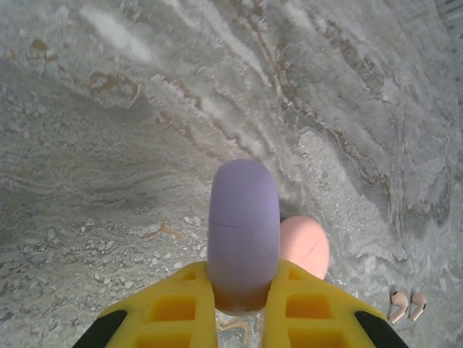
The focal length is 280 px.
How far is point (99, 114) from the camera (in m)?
0.120
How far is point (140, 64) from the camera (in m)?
0.134
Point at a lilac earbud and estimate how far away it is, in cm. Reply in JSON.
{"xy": [243, 235], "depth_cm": 6.9}
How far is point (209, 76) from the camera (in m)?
0.161
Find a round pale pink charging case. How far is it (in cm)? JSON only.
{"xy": [304, 246], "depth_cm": 17.1}
